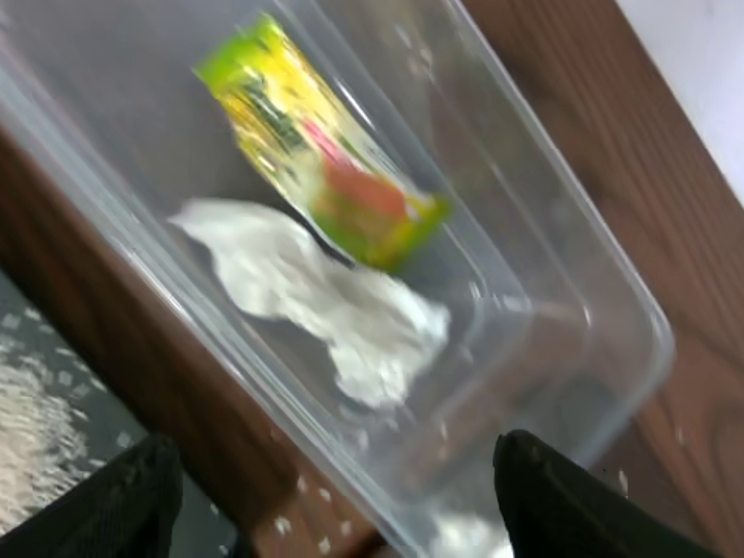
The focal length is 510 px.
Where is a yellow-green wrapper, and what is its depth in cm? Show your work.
Position in the image: (315, 148)
Edges: (220, 46), (412, 250)
Size in the image = sqrt((412 - 220)^2 + (250 - 46)^2) = 280 px
Actual size: about 12.8 cm
Depth = focal length * actual size / size in the image = 510 * 12.8 / 280 = 23.3 cm
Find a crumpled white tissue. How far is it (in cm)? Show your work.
Position in the image: (323, 303)
Edges: (169, 220), (424, 367)
Size in the image = sqrt((424 - 169)^2 + (367 - 220)^2) = 294 px
Actual size: about 14.2 cm
Depth = focal length * actual size / size in the image = 510 * 14.2 / 294 = 24.6 cm
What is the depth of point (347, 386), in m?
0.255
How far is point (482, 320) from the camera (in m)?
0.285
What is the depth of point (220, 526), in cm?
25.4
